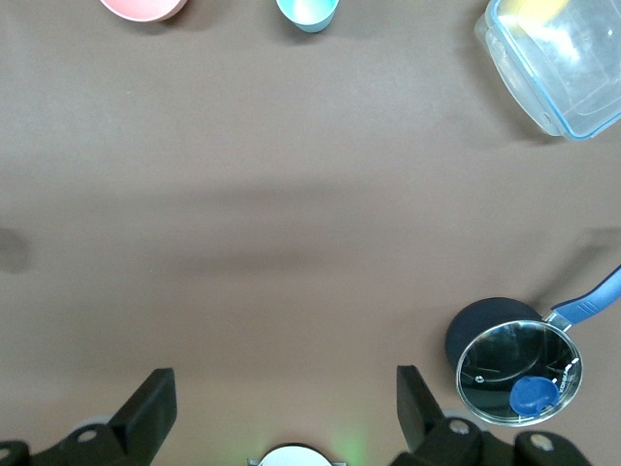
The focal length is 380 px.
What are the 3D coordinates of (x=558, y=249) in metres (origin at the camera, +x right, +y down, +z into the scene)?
(0.369, 0.022, 0.560)

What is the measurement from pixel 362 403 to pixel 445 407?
0.144 metres

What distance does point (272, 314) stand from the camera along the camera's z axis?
622mm

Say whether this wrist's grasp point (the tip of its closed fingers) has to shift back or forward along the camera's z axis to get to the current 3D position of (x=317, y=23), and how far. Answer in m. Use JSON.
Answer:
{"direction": "forward", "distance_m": 0.287}

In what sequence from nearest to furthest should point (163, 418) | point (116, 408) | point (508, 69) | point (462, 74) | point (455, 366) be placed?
point (163, 418) < point (508, 69) < point (462, 74) < point (455, 366) < point (116, 408)

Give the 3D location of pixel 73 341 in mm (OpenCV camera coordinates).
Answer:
(-429, 191, 666)

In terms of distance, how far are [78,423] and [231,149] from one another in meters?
0.610

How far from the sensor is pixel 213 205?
58.0 cm

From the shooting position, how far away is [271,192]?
56.8 centimetres

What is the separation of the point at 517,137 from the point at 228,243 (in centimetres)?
45.2

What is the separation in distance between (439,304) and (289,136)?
350 mm

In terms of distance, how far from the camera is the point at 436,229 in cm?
56.6

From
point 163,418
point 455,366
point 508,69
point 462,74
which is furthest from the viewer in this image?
point 455,366

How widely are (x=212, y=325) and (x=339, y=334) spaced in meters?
0.214

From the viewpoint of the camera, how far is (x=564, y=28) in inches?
17.39

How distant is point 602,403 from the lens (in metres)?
0.621

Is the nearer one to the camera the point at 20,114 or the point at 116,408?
the point at 20,114

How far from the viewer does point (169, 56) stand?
0.527 meters

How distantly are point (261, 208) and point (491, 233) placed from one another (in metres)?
0.349

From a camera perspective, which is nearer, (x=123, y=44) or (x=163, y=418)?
(x=163, y=418)

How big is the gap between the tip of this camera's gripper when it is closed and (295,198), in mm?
420

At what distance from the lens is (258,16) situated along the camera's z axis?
1.656 ft

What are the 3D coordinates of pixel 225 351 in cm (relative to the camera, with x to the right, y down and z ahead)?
(-15.1, 20.3, 64.7)

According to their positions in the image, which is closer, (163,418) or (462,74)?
(163,418)

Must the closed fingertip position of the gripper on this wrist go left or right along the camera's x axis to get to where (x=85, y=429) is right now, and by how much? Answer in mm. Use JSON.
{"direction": "left", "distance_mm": 53}

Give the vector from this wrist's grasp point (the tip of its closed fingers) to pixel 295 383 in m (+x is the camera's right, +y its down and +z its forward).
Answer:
(-0.019, 0.201, 0.490)

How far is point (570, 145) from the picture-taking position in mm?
520
